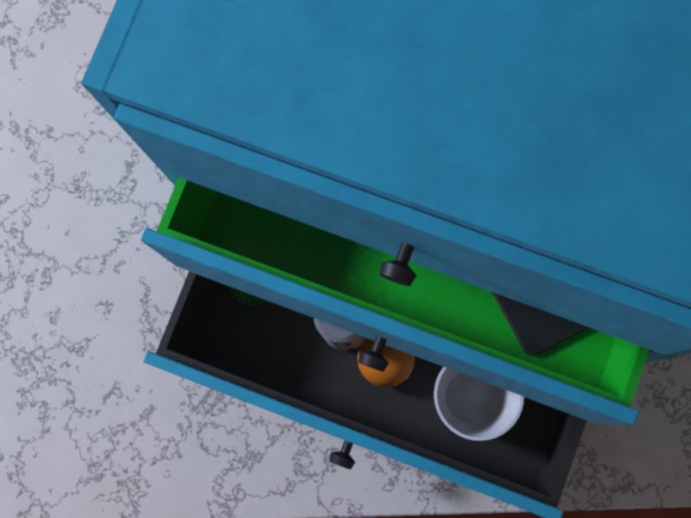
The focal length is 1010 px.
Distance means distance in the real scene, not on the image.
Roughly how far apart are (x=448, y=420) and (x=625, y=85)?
483 mm

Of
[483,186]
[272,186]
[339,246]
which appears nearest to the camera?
[483,186]

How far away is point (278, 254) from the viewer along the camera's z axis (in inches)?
38.67

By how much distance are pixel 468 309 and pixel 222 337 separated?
1.023 ft

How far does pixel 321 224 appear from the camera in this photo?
2.608 ft

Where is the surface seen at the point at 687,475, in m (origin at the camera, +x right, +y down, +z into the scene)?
(0.377, 0.238, 1.110)

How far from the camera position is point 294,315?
3.735 ft

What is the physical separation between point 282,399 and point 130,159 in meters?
0.372

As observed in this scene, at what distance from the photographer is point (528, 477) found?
1099mm

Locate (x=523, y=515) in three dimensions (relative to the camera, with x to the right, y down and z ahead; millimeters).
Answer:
(327, 471, 1848)

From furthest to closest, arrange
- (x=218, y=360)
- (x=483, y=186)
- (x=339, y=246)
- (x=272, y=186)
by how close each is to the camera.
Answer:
(x=218, y=360), (x=339, y=246), (x=272, y=186), (x=483, y=186)

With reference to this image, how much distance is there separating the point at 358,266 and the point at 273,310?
0.196 metres

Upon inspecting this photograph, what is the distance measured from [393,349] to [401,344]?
7.09 inches

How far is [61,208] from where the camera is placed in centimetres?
118.9

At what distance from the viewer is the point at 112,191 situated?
1.190m

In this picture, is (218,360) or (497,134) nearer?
(497,134)

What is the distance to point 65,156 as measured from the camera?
3.933 ft

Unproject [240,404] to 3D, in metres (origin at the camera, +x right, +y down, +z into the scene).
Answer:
(-0.119, 0.165, 1.144)

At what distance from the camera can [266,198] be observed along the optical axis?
2.524 ft

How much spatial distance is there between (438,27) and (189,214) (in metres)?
0.348

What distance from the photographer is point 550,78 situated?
2.164ft

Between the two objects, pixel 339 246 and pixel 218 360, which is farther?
pixel 218 360

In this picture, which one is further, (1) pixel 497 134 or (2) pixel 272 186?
(2) pixel 272 186
